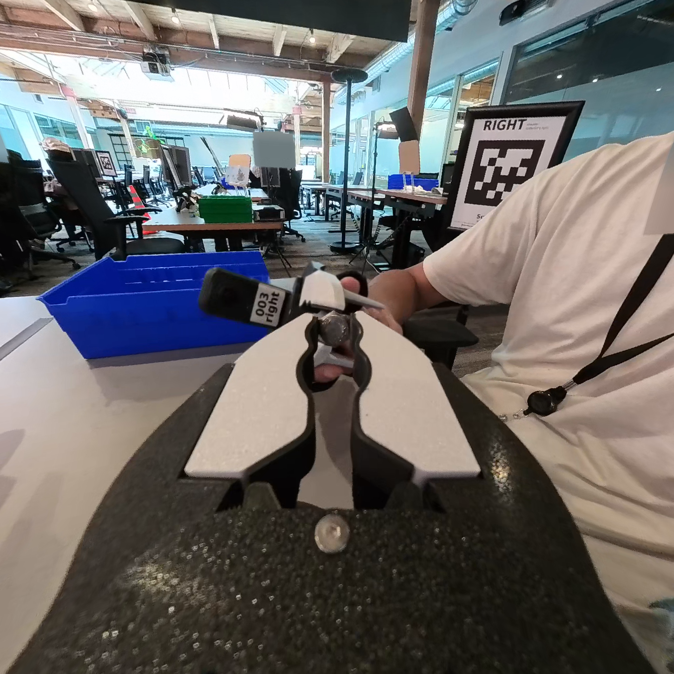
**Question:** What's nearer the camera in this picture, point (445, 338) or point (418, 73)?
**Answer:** Point (445, 338)

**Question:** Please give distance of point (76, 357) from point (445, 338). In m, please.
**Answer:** 0.64 m

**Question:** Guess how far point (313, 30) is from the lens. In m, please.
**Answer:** 4.75 m

